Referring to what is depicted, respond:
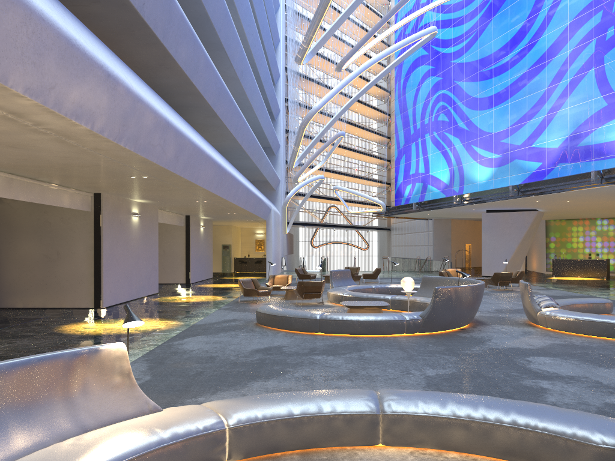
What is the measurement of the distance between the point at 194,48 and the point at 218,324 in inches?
258

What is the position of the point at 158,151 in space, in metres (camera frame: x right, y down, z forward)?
(-2.89, -1.88, 10.29)

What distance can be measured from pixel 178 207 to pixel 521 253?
2125 cm

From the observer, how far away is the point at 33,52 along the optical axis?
5.63 metres

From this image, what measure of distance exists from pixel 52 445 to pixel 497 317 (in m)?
11.9

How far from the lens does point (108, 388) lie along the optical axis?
4324mm

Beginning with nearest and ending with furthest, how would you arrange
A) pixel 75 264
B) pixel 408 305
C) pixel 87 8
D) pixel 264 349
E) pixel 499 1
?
1. pixel 264 349
2. pixel 87 8
3. pixel 408 305
4. pixel 75 264
5. pixel 499 1

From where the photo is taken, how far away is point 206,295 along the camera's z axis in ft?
66.8

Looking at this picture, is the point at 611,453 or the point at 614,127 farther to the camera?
the point at 614,127

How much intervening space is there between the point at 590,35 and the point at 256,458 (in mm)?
24655

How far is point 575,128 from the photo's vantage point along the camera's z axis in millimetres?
23581

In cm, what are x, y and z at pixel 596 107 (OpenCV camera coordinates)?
(1217, -597, 2246)

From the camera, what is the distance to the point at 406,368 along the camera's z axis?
7836 millimetres

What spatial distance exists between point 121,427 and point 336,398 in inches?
73.1

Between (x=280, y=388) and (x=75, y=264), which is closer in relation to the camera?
(x=280, y=388)

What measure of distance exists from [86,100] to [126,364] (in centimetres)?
414

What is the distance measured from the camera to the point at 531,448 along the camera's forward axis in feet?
13.8

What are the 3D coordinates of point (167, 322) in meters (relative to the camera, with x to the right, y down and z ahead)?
(-3.37, 1.78, 12.84)

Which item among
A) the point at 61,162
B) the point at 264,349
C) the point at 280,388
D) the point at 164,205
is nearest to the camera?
the point at 280,388

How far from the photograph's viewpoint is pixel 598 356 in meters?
8.66

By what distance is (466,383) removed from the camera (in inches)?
274

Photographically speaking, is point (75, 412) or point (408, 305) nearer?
point (75, 412)

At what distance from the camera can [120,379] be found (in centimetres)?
441
